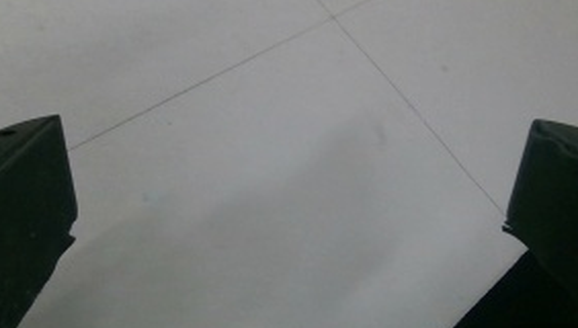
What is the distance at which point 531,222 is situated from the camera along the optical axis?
0.085 meters

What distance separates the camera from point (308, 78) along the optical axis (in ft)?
0.522

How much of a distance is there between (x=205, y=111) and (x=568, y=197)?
0.102 meters

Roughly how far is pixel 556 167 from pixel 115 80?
120 millimetres

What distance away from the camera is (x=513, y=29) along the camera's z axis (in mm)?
199

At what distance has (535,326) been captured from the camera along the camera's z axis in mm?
141

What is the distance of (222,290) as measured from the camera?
0.121m

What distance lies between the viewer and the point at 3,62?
131 millimetres

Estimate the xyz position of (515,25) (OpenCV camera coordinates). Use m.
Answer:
(0.099, -0.060, 0.201)

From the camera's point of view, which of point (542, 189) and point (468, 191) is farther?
point (468, 191)

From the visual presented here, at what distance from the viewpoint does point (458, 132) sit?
167 mm

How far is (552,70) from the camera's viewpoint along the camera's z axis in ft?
0.641

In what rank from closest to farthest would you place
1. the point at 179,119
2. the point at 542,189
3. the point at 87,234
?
the point at 542,189 < the point at 87,234 < the point at 179,119

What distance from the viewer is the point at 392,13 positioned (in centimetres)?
18.4

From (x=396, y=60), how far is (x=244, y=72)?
0.061m

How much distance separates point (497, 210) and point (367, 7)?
0.301 ft

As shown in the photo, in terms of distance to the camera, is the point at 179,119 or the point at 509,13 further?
the point at 509,13

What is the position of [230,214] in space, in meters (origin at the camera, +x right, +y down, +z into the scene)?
(-0.017, 0.015, 0.131)

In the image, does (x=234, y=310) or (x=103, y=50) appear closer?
(x=234, y=310)

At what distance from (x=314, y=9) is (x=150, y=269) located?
4.51 inches

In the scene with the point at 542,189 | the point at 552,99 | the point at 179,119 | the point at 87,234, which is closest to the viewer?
the point at 542,189

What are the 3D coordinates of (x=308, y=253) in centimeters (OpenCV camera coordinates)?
(0.6, 2.7, 13.2)

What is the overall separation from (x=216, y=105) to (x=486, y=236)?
0.100 metres
